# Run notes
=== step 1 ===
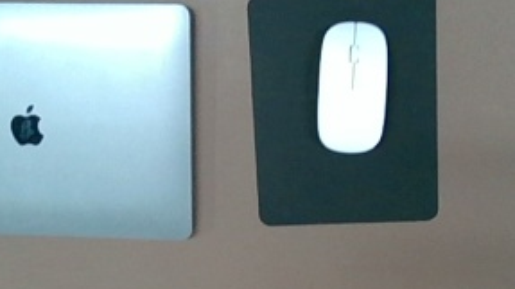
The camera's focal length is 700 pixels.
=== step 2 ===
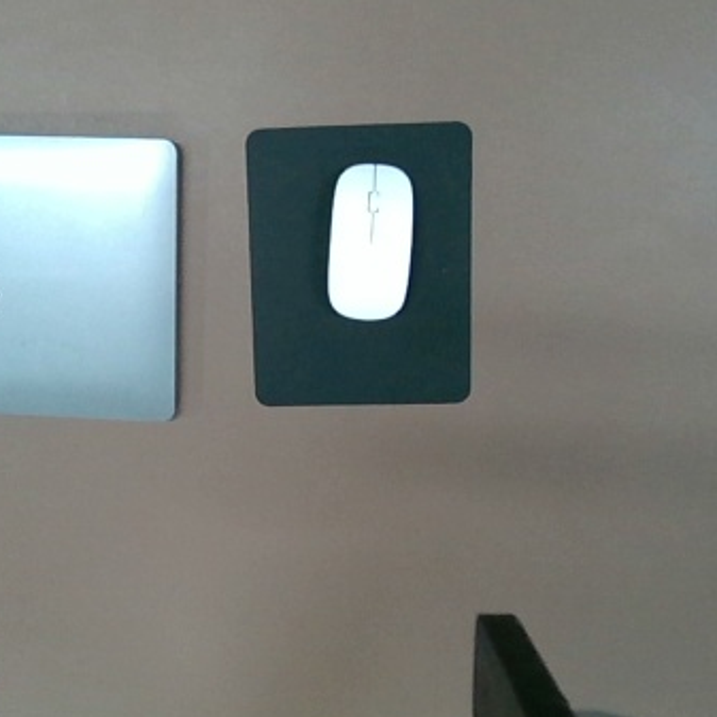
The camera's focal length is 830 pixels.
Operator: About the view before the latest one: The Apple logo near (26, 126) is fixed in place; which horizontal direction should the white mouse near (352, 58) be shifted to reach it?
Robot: Left
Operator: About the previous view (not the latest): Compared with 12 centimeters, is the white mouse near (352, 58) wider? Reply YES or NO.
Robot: NO
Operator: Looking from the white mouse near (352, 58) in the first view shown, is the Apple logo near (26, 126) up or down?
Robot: Down
